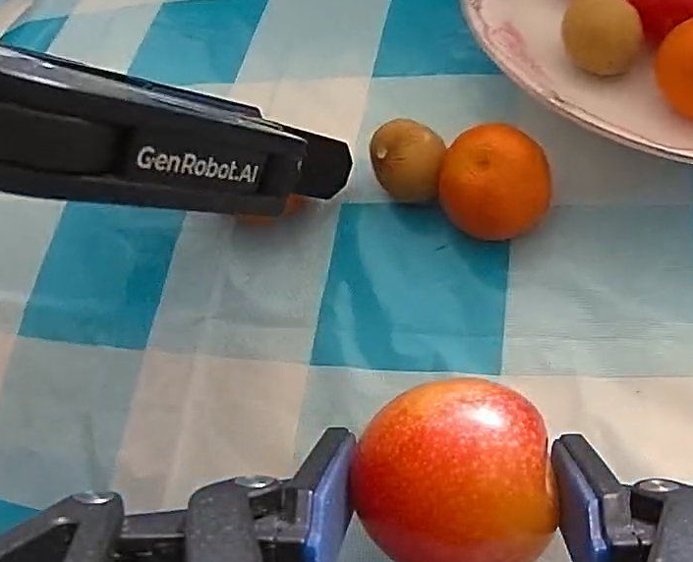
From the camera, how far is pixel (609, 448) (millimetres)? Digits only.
175
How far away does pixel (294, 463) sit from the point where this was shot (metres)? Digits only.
0.197
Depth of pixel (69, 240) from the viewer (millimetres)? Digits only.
259
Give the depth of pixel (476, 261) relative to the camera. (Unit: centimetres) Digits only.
21.3
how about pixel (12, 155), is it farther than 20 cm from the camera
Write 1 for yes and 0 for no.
0
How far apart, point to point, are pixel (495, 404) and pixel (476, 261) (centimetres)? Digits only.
9.5
